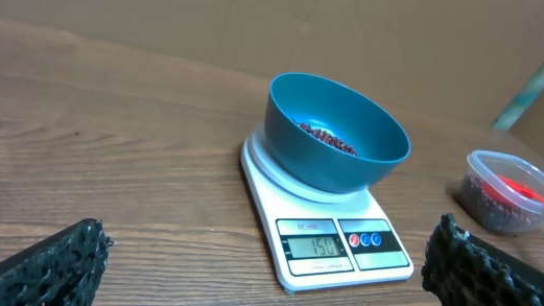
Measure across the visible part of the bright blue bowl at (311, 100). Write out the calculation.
Real span: about 13.4 cm
Edge pixels: (268, 105), (393, 168)
Span in the image = sqrt((393 - 268)^2 + (168 - 105)^2) = 140 px
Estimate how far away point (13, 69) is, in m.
0.395
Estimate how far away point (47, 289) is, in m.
0.074
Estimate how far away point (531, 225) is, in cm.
46.4
